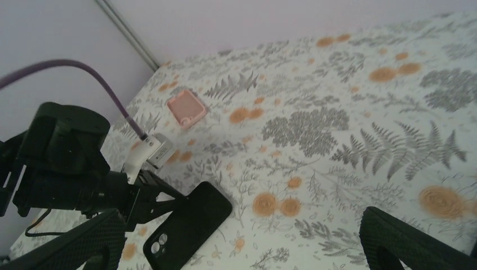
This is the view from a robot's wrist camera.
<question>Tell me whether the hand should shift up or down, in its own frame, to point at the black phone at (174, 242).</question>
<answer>down</answer>
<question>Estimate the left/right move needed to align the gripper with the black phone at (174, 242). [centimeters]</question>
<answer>left by 11.2 centimeters</answer>
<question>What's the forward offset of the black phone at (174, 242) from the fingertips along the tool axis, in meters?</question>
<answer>0.203 meters</answer>
